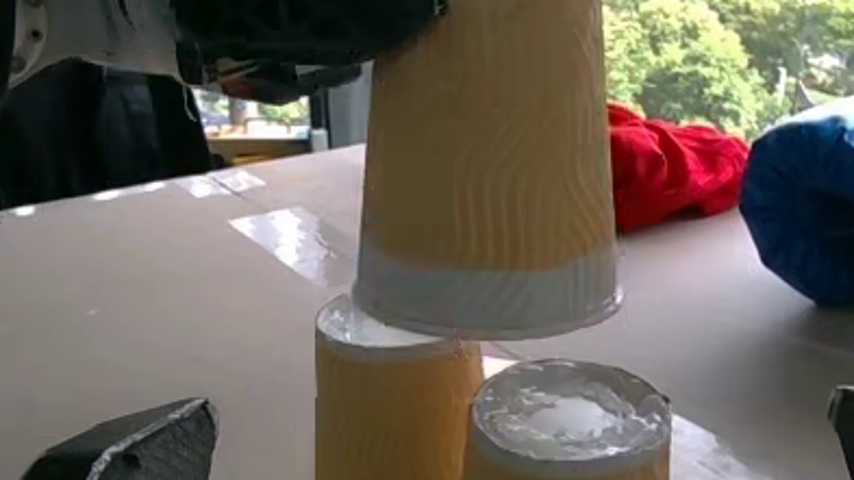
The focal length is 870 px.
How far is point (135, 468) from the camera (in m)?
0.079
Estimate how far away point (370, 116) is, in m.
0.242
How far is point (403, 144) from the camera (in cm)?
23.1
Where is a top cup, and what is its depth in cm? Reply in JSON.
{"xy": [490, 185], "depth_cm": 22.4}
